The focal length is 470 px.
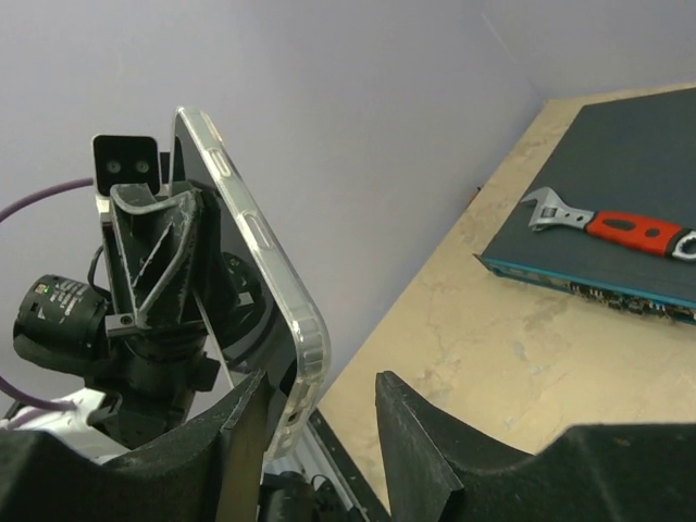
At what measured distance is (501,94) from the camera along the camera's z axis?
869mm

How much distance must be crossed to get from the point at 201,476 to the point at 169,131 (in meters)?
0.69

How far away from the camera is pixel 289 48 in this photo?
71.4 centimetres

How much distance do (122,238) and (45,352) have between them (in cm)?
10.7

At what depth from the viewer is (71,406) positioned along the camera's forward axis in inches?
15.66

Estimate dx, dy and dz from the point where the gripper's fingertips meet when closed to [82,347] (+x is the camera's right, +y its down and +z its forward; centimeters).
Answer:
(-16.3, 2.7, 14.7)

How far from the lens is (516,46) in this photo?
83.3 centimetres

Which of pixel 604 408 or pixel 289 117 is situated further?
pixel 289 117

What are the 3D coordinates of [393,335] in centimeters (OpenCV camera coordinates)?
(7.5, 12.5, 79.5)

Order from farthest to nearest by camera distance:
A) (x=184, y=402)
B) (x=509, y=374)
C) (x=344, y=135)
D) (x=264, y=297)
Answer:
1. (x=344, y=135)
2. (x=509, y=374)
3. (x=184, y=402)
4. (x=264, y=297)

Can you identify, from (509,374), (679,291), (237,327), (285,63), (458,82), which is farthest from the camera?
(458,82)

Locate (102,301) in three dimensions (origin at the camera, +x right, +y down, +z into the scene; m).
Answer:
(-0.164, 0.027, 0.307)

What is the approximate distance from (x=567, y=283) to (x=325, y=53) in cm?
48.6

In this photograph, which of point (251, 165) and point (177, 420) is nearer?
point (177, 420)

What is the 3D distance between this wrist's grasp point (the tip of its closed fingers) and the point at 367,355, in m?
0.68

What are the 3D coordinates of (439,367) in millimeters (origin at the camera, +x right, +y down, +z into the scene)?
(130, 151, 674)

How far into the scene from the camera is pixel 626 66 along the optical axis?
2.340ft

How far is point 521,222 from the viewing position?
2.170ft

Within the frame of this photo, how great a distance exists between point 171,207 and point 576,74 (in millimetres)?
792

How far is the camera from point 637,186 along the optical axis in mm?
555

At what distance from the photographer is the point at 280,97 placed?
0.72 meters

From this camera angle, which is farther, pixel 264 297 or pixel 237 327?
pixel 237 327

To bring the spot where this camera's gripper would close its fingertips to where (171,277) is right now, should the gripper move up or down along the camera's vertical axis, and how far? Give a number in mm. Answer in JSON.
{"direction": "up", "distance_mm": 21}

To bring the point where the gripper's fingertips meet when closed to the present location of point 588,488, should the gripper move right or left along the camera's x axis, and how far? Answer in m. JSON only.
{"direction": "right", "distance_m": 0.027}

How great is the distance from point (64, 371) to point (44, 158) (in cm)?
43.8

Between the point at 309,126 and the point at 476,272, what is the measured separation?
1.142 ft

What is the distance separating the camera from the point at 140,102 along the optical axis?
65.3 cm
